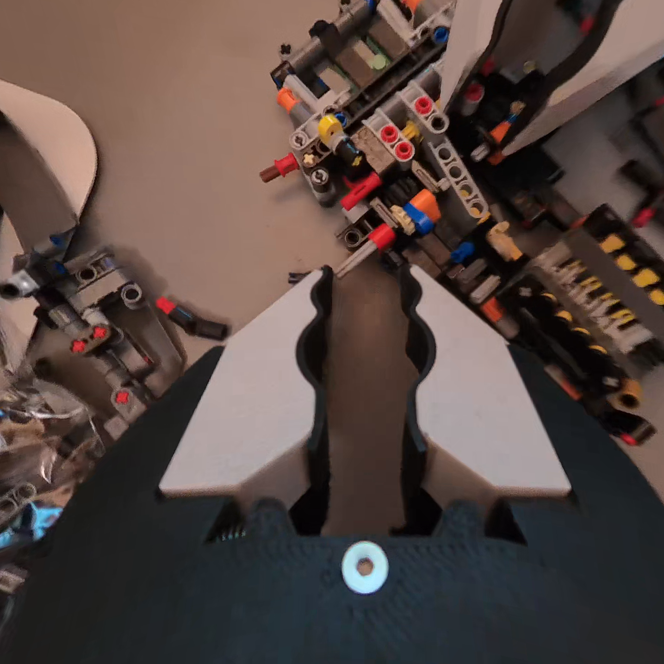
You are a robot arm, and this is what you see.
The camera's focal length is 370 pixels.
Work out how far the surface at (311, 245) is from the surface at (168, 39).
11.4 cm
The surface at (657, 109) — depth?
13.6 cm
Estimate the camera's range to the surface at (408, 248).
14.6 cm
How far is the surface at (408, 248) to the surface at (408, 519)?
11.6 cm
